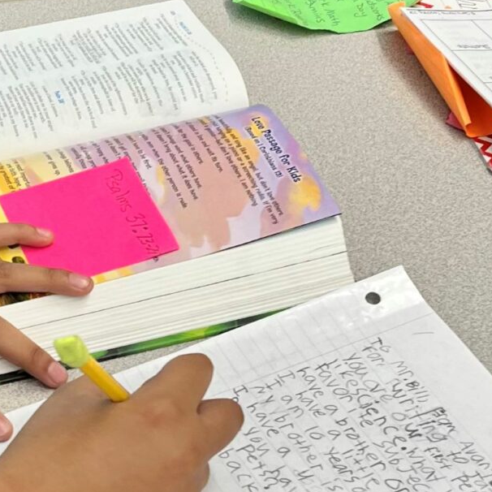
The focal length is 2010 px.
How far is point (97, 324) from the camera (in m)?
1.012
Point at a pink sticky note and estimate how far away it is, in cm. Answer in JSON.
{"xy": [92, 221], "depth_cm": 105.6}
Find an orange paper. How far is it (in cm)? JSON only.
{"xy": [448, 81], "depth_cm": 112.7}
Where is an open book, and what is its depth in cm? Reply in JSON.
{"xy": [105, 175], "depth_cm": 108.3}
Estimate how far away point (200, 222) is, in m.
1.043
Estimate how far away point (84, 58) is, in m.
1.187
